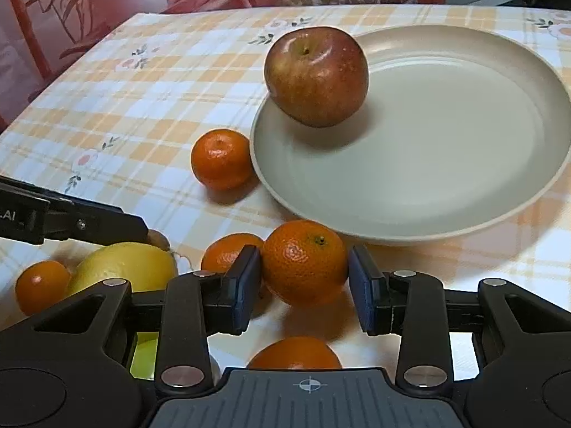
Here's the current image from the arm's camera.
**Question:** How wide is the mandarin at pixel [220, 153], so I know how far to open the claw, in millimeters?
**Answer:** around 38 millimeters

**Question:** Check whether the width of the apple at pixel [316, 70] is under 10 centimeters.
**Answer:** yep

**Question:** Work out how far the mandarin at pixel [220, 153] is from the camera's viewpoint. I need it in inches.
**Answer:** around 9.6 inches

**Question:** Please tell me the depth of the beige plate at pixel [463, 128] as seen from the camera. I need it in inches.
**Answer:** around 9.5 inches

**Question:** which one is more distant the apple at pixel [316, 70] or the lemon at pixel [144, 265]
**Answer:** the apple

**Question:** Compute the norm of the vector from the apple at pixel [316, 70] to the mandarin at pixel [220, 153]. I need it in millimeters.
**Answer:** around 75 millimeters

